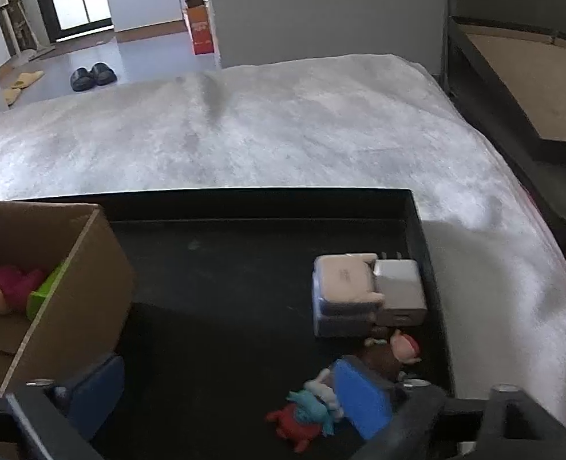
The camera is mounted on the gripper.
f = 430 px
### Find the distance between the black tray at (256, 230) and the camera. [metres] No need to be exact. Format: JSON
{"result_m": 0.35}

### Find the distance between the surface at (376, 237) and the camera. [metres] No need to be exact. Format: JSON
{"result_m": 0.34}

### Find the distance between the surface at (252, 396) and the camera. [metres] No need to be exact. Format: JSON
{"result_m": 0.25}

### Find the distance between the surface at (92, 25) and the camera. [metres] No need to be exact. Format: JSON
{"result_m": 2.71}

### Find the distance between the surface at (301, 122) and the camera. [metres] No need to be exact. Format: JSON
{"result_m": 0.50}

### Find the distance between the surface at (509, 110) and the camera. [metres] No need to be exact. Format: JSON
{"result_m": 0.49}

